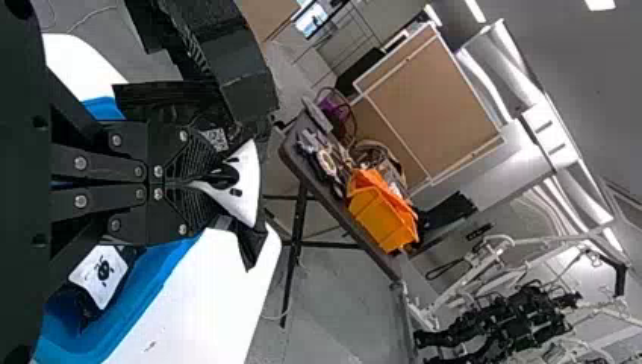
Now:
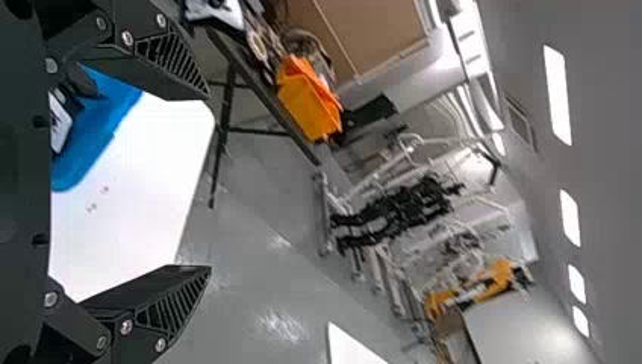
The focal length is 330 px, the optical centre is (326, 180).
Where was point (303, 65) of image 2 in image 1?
[373, 177]
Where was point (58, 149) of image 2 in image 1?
[102, 305]
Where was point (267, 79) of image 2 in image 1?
[337, 193]
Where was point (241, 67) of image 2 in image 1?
[312, 185]
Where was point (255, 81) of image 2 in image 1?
[325, 196]
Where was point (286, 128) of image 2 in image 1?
[359, 241]
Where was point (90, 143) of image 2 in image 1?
[136, 297]
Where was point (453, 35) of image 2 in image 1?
[528, 129]
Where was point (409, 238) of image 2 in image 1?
[516, 362]
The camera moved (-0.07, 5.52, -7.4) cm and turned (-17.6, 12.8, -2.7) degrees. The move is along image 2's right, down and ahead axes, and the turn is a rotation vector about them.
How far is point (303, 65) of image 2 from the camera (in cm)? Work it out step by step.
Match in image 1: (373, 177)
Lens distortion: small
Without the rotation = (373, 177) rotated by (17.6, -12.8, 2.7) degrees = (301, 73)
Shift in y = 73 − 65 = 8 px, too small to triangulate
Estimated depth ≈ 144.9 cm
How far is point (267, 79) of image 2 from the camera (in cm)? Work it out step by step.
Match in image 1: (337, 193)
Lens distortion: small
Without the rotation = (337, 193) rotated by (17.6, -12.8, 2.7) degrees = (263, 87)
Shift in y = 87 − 79 = 8 px, too small to triangulate
Estimated depth ≈ 136.7 cm
